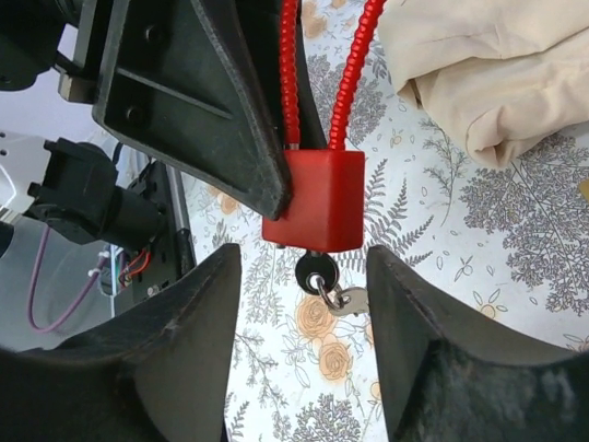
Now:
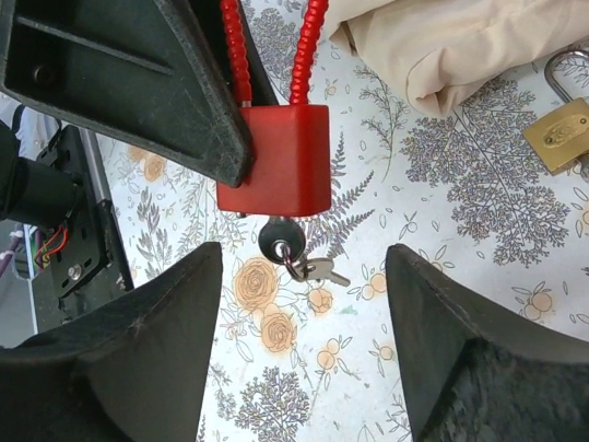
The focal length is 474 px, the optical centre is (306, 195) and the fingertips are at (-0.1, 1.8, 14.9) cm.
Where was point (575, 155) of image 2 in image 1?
out of view
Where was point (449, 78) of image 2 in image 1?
[507, 133]
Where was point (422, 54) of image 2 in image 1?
[482, 110]
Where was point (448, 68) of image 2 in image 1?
[506, 124]
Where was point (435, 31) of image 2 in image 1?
[495, 90]
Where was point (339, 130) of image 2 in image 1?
[402, 176]
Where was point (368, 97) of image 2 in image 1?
[431, 147]
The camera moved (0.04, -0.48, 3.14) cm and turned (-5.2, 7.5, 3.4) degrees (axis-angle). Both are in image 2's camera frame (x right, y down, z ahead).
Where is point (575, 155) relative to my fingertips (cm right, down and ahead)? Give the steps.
In image 1: out of view, so can't triangulate
Estimated depth ~ 25.7 cm
Right of the camera = (x - centre x) * depth / focal length = (575 - 306) * 25.7 / 474 = 14.6 cm
Down from the camera = (y - centre y) * depth / focal length = (155 - 195) * 25.7 / 474 = -2.2 cm
From the fingertips = (right, down, depth) - fingertips = (14.6, -2.2, 25.7) - (-0.1, 1.8, 14.9) = (14.7, -4.0, 10.8) cm
Between the fingers? no
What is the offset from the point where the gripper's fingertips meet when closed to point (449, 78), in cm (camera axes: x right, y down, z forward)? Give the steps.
In image 1: (507, 133)
Lens distortion: small
Without the rotation = (507, 133) rotated by (5.2, -7.5, -3.4) degrees = (435, 83)
Parallax in x = 435 - 449 = -14 px
Pixels from centre = 435 - 306 = 129 px
Depth = (focal length * move right - pixels from centre * move ahead) / parallax = (474 * 0.04 - 129 * 3.14) / (-14) = (18.96 - 405.06) / (-14) = -386.1 / (-14) = 27.6 cm
Right of the camera = (x - centre x) * depth / focal length = (449 - 306) * 27.6 / 474 = 8.3 cm
Down from the camera = (y - centre y) * depth / focal length = (78 - 195) * 27.6 / 474 = -6.8 cm
From the fingertips = (right, down, depth) - fingertips = (8.3, -6.8, 27.6) - (-0.1, 1.8, 14.9) = (8.4, -8.6, 12.7) cm
Between the fingers? no
